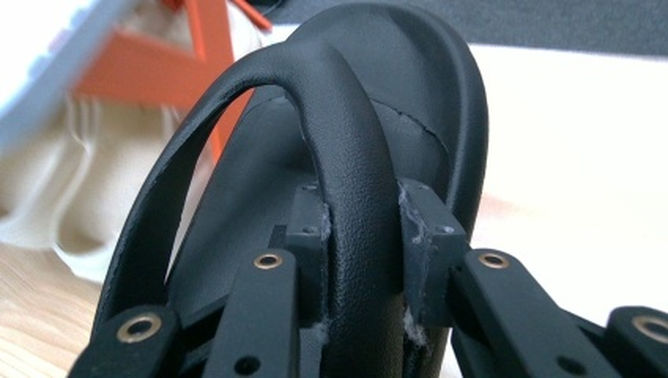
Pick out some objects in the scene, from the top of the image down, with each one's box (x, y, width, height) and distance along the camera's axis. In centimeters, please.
1. orange rack: [74, 0, 176, 159], 16.2 cm
2. white shoe: [0, 99, 82, 150], 28.7 cm
3. white shoe: [50, 102, 125, 180], 26.6 cm

